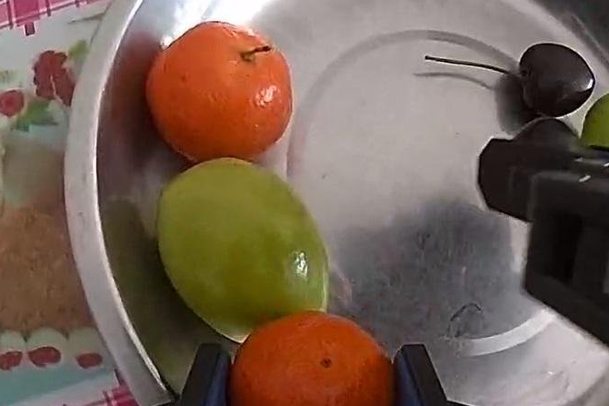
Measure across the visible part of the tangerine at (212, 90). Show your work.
Actual size ≈ 3.9 cm
Opposite edges: (146, 93), (291, 88)
Size in the image = √((291 − 146)² + (93 − 88)²) = 145 px
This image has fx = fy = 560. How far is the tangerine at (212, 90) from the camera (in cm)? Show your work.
Distance = focal length × actual size / size in the image = 560 × 3.9 / 145 = 15.1 cm
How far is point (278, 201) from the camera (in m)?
0.137
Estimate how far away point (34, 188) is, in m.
0.157
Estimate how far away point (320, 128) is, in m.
0.177
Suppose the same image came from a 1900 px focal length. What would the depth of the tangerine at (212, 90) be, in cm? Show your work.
Distance = focal length × actual size / size in the image = 1900 × 3.9 / 145 = 51.1 cm
